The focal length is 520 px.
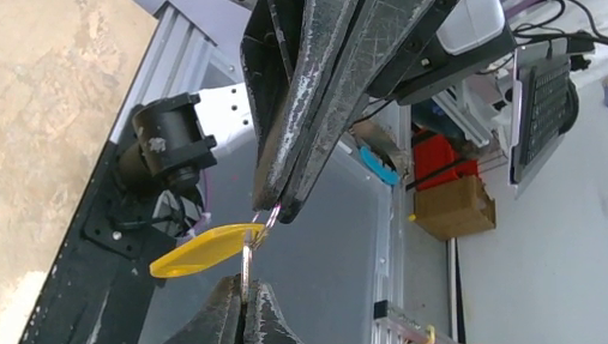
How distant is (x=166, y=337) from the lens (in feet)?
1.833

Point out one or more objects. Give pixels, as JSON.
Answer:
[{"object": "keyring", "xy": [247, 259]}]

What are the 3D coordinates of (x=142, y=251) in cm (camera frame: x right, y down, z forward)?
(-18.6, 9.1, 57.6)

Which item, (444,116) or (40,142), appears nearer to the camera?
(40,142)

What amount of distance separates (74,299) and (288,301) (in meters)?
0.308

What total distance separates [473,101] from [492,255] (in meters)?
1.564

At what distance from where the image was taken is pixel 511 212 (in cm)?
280.7

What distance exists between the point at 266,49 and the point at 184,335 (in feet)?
0.392

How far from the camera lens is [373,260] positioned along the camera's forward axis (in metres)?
0.911

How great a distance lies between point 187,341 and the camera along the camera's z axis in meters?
0.092

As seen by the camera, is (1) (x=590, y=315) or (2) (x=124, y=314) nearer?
(2) (x=124, y=314)

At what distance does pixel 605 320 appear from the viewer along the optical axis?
2.242 m

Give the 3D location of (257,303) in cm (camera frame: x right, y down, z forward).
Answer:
(-1.1, 3.0, 11.5)

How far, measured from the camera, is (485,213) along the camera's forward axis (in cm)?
276.9

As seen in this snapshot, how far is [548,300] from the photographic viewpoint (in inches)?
96.21

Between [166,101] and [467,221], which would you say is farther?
[467,221]

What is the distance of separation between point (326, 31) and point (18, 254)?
1.514 feet

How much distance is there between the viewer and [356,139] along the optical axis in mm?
1026
